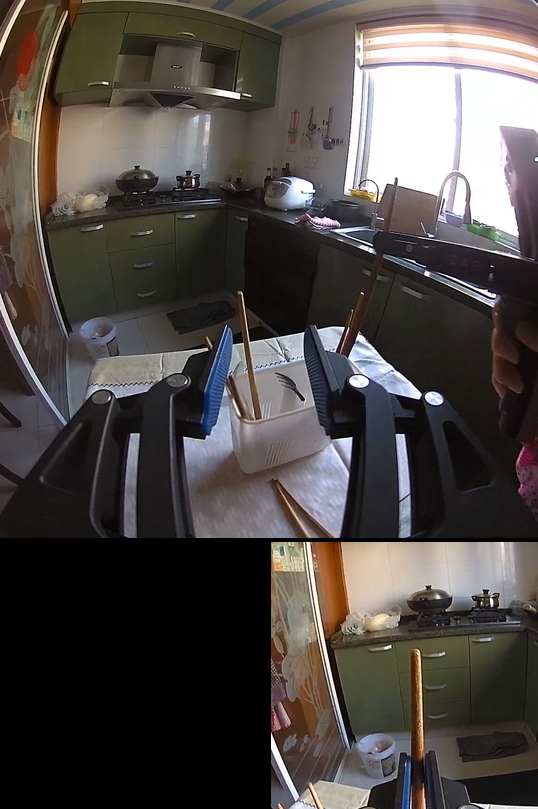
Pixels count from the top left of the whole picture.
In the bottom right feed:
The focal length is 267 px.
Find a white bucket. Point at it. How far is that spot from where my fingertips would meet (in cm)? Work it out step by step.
Where the fingertips would meet: at (415, 771), depth ≈ 12.9 cm
White bucket: at (377, 754), depth ≈ 153.9 cm
Ahead = object depth − fingertip depth = 153.9 − 12.9 = 141.0 cm
Right of the fingertips ≈ -21.4 cm
Down from the fingertips ≈ 29.7 cm
Straight-line distance = √(ahead² + right² + down²) = √(141.0² + (-21.4)² + 29.7²) = 145.7 cm
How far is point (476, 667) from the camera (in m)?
1.703
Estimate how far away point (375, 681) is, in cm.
176.3
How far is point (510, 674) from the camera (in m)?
1.710
